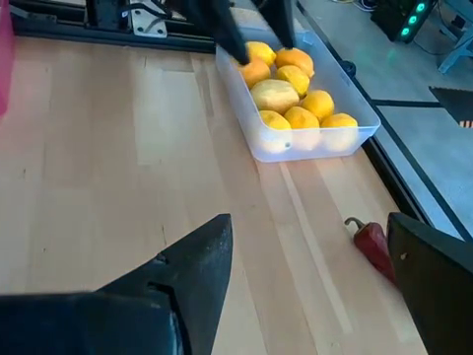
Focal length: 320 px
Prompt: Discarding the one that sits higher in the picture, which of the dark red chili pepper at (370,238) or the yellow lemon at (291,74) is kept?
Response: the dark red chili pepper

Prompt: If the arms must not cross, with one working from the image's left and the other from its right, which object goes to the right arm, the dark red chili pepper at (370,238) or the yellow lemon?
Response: the dark red chili pepper

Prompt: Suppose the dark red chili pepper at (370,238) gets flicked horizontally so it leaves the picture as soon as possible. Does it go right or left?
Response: right

